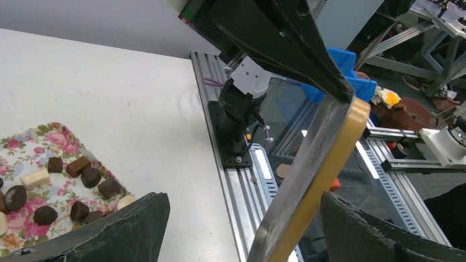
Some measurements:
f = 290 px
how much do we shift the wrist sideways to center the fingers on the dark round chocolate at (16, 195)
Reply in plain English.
Lining my fingers up with the dark round chocolate at (16, 195) takes a sideways move of 12.8 inches to the left.

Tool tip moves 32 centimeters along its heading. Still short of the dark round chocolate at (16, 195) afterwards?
No.

